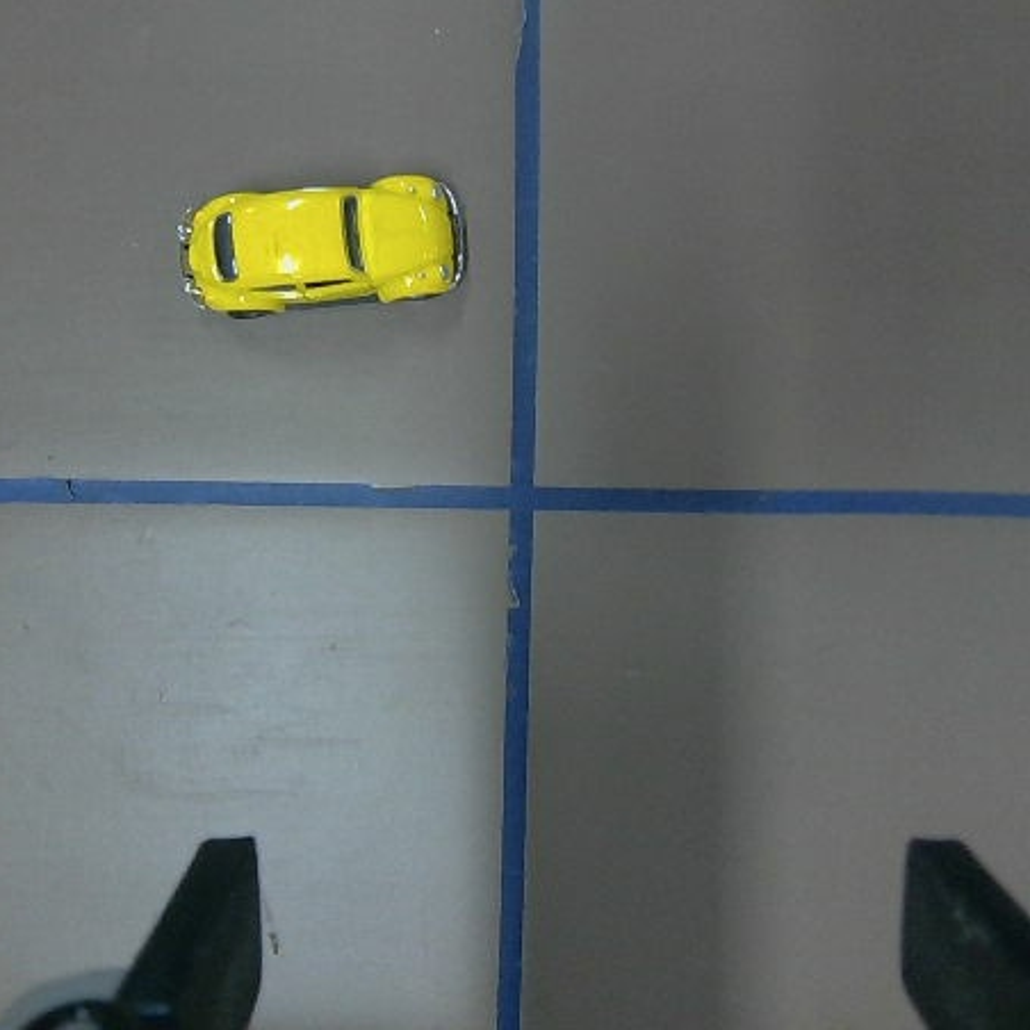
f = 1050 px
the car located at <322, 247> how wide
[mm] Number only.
43
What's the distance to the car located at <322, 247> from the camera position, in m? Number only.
0.406
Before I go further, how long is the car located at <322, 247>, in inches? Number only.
4.4
